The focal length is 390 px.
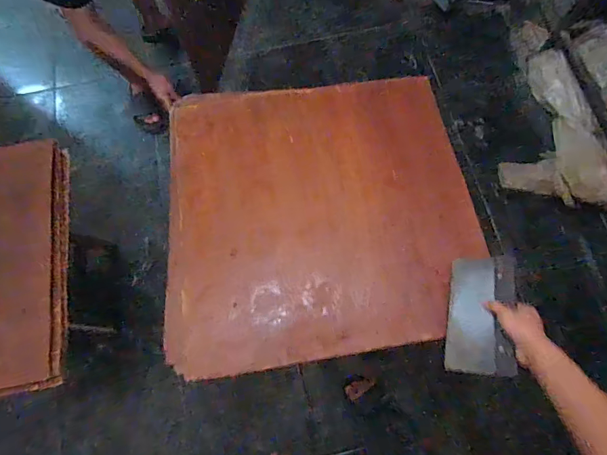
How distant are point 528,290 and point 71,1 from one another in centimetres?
137.3

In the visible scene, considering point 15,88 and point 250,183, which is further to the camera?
point 15,88

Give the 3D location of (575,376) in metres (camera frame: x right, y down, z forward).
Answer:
(0.341, 0.187, 0.477)

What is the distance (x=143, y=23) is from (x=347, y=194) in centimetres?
97.4

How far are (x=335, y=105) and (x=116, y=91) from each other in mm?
1261

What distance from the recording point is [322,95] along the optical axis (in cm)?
87.6

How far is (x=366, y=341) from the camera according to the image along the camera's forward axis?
67.4cm

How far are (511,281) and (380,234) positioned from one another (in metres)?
0.246

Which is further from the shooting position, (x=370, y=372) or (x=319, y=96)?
(x=319, y=96)

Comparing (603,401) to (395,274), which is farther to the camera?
(395,274)

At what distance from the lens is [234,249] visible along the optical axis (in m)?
0.740

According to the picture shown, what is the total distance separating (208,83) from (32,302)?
959 mm

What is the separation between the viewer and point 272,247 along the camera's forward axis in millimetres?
742

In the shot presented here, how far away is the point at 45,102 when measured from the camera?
1.694m

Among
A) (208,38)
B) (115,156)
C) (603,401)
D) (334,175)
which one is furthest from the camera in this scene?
(115,156)

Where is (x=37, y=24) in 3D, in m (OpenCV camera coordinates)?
(-1.200, -0.920, 1.789)

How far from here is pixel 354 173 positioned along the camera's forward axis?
0.815 meters

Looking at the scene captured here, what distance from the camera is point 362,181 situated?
0.809 metres

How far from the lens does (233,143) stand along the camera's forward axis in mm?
838

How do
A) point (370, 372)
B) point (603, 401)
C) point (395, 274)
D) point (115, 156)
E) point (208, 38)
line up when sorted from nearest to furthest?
point (603, 401) → point (370, 372) → point (395, 274) → point (208, 38) → point (115, 156)

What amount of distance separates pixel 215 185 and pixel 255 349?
0.330 metres

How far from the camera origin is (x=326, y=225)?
77.1cm

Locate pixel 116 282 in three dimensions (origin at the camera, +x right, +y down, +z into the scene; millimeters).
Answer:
(-701, 206, 1483)
